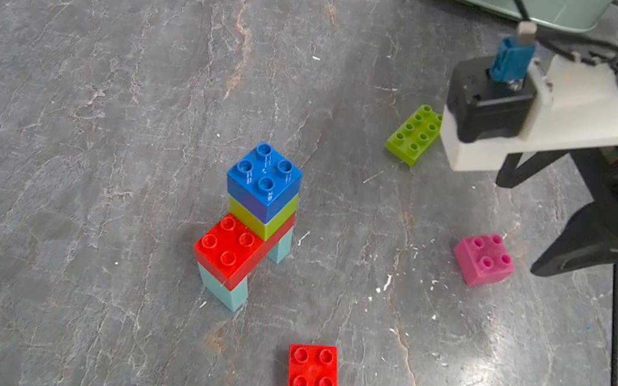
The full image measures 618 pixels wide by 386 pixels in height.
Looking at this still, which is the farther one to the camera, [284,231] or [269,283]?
[269,283]

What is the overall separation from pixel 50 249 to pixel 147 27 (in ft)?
0.817

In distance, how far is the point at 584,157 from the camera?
22.6 centimetres

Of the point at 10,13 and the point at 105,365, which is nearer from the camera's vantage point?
the point at 105,365

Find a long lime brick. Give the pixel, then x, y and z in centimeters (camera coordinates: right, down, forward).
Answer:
[414, 133], at (9.9, -5.1, 38.3)

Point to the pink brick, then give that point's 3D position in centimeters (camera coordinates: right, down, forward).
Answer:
[483, 259], at (13.3, 4.9, 30.3)

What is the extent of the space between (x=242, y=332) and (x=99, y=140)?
0.205 metres

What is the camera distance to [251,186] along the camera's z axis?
225 mm

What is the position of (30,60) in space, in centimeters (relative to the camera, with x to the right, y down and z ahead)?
(-26.9, -11.9, 38.7)

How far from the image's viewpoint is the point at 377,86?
426 mm

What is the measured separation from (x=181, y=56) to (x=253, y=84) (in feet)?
0.265

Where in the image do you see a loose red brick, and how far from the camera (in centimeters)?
(311, 373), 24.7 centimeters

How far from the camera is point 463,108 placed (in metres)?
0.203

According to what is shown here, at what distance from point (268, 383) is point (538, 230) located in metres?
0.263

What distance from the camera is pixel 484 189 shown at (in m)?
0.369

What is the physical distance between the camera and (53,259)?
286 mm

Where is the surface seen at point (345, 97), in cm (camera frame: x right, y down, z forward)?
(3.7, -8.9, 41.1)

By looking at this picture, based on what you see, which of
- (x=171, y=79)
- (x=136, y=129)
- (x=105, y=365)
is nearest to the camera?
(x=105, y=365)

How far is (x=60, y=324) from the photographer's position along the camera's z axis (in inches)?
10.33

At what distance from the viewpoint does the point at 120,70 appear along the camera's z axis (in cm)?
39.4

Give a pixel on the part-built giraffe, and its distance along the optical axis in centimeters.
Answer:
(252, 225), 24.5 centimeters
